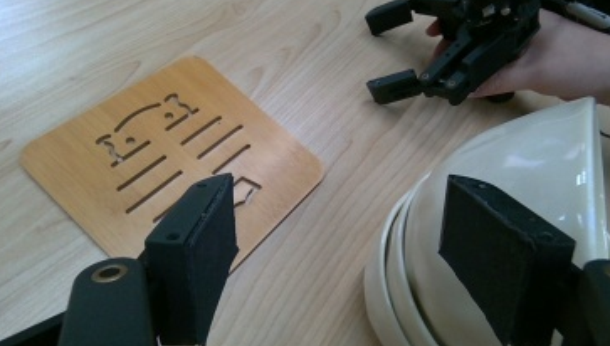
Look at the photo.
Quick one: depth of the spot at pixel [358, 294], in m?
0.229 metres
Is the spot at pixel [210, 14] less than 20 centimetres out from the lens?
no
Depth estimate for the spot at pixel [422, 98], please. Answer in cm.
33.2 centimetres
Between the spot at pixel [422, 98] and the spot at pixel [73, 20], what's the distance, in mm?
290 millimetres
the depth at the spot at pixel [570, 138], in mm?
111 millimetres
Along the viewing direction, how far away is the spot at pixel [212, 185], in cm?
9.5 centimetres
